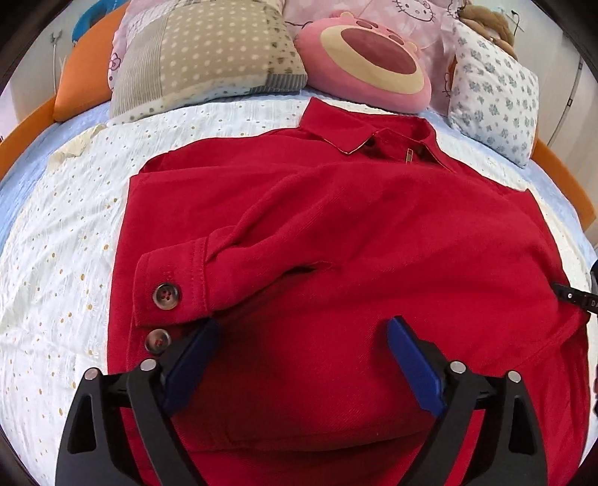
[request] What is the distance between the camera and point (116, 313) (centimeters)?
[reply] 10.2 cm
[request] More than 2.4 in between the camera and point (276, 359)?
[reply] yes
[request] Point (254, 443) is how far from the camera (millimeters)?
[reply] 78 mm
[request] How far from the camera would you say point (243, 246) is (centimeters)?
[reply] 11.5 cm
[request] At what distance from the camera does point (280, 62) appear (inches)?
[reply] 11.9 in
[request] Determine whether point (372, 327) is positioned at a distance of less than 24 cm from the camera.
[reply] yes
